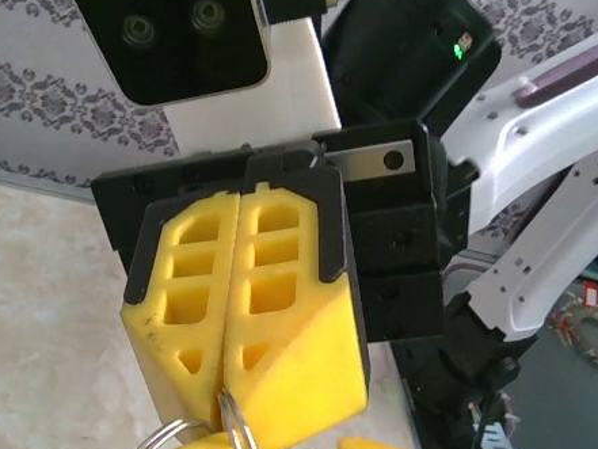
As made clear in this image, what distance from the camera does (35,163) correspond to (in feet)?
2.333

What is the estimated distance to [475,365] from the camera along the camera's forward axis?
513 mm

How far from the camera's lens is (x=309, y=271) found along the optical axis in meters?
0.113

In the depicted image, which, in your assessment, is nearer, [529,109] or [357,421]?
[529,109]

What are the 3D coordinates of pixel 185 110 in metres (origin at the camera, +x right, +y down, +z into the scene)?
(-0.035, -0.035, 0.168)

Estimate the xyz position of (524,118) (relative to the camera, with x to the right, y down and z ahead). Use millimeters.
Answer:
(124, -58, 301)

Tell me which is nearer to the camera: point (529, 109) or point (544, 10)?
point (529, 109)

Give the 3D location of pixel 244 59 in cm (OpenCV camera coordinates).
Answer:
(-1.4, -4.3, 14.4)

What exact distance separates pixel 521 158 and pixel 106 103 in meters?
0.537

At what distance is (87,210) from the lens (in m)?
0.641

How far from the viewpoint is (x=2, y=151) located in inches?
27.35

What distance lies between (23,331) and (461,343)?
419 millimetres

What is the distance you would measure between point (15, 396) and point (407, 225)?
40.4 centimetres

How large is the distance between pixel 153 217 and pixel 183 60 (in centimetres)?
4.2

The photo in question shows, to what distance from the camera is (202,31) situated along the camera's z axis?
0.139m

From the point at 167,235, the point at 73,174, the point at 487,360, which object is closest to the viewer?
the point at 167,235

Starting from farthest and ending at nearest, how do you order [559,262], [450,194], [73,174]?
[73,174]
[559,262]
[450,194]

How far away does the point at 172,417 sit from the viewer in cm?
10.8

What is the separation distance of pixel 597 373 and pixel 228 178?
2.558 ft

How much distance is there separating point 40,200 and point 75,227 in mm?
60

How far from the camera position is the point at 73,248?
1.914ft

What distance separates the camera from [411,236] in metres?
0.164
